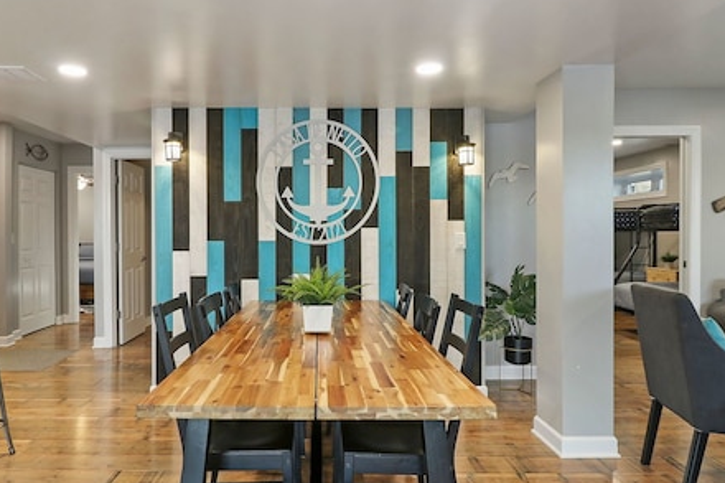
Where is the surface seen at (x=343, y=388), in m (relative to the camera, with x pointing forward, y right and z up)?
(1.64, -0.05, -0.40)

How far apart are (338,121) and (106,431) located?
258 centimetres

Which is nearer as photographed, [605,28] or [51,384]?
[605,28]

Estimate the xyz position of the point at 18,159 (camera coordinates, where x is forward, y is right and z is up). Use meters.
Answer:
(6.53, -3.84, 0.92)

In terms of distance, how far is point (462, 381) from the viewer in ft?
5.73

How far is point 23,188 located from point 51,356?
2171mm

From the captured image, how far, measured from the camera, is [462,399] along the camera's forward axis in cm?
154

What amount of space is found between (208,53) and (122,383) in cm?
294

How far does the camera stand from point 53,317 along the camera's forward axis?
24.3 ft

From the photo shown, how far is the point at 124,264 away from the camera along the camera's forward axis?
6.51m

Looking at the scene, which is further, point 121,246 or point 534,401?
point 121,246

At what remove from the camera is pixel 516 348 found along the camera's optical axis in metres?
4.72

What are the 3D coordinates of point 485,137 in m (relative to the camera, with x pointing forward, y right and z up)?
(5.05, 1.01, 0.86)

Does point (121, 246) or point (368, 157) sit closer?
point (368, 157)

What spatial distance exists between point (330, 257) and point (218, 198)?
3.04ft

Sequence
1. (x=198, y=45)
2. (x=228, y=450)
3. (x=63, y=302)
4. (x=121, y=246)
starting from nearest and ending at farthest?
(x=228, y=450) < (x=198, y=45) < (x=121, y=246) < (x=63, y=302)

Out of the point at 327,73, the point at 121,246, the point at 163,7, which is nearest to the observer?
the point at 163,7

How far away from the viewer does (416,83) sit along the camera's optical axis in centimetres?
369

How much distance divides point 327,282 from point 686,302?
1549 millimetres

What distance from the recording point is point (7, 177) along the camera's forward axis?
6.26 m

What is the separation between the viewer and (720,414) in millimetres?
2622

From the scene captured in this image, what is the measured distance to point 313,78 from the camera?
354cm

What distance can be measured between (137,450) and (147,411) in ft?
6.76
